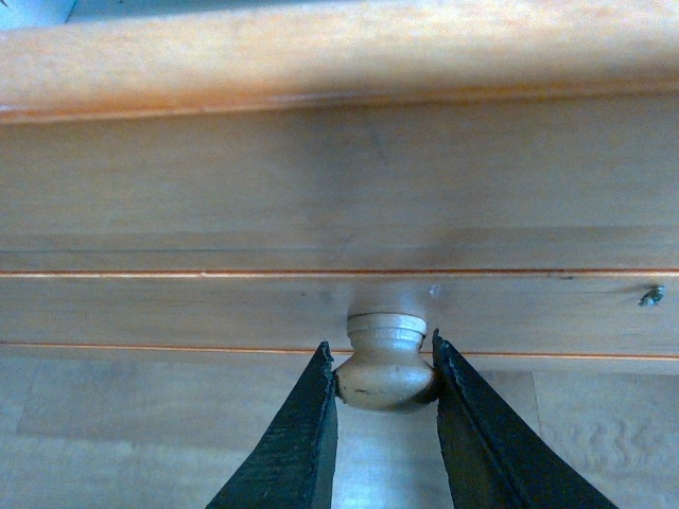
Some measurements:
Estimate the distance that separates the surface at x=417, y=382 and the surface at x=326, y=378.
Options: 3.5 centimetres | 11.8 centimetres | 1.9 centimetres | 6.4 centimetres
1.9 centimetres
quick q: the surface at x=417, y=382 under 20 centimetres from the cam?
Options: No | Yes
Yes
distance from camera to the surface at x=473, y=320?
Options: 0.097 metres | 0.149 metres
0.097 metres
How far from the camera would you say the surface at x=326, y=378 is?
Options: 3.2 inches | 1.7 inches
3.2 inches
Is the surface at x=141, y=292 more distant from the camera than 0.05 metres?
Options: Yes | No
Yes
